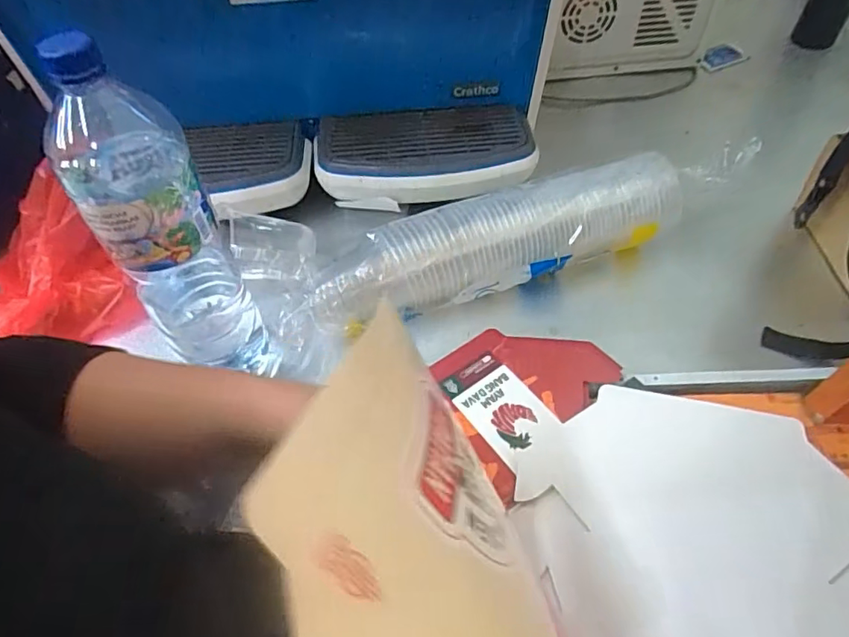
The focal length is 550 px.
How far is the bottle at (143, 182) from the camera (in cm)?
41.2
